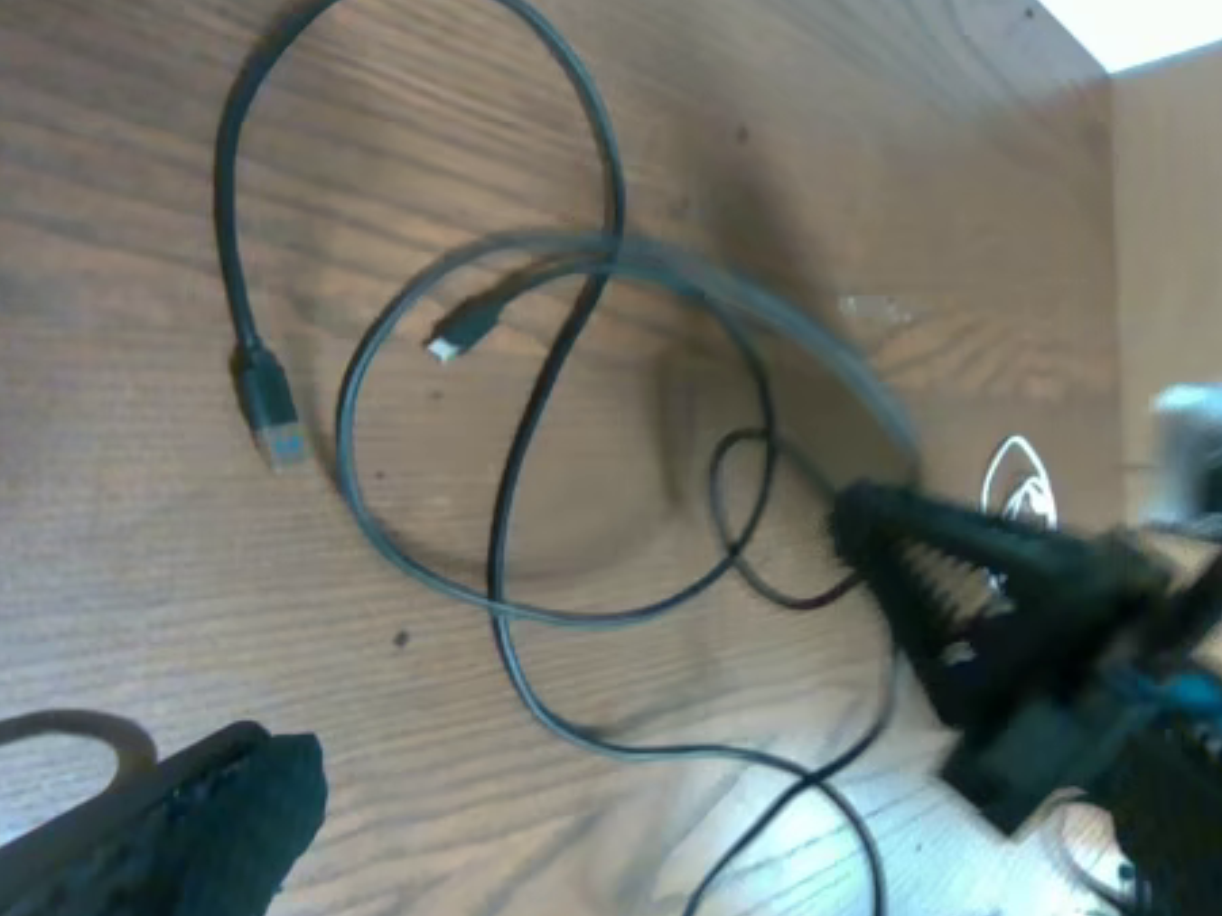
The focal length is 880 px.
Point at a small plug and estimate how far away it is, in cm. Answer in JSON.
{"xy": [261, 383], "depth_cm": 25.3}
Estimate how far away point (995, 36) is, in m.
0.697
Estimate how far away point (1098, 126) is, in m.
0.899
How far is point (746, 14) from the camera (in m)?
0.443
